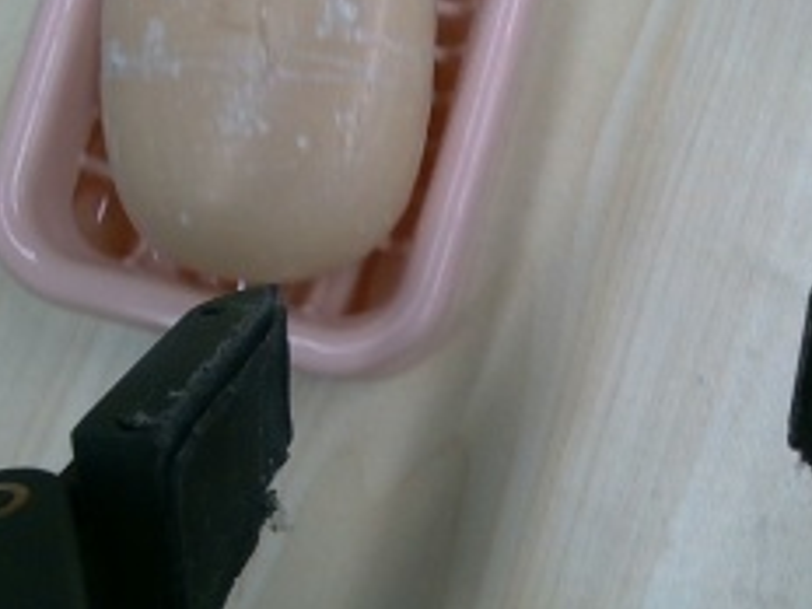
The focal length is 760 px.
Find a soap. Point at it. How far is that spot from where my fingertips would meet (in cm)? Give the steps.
Where the fingertips would meet: at (541, 337), depth: about 11.4 cm
Soap: at (260, 61), depth: about 12.1 cm
Forward = object depth - fingertip depth = 12.1 - 11.4 = 0.7 cm
Right of the fingertips: about -4.4 cm
Down from the fingertips: about -4.4 cm
Distance = sqrt(forward^2 + right^2 + down^2) = sqrt(0.7^2 + (-4.4)^2 + (-4.4)^2) = 6.3 cm
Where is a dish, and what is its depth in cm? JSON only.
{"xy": [390, 327], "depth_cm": 13.0}
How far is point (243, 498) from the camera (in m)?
0.08
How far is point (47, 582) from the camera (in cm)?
5.6
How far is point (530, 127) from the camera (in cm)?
16.6
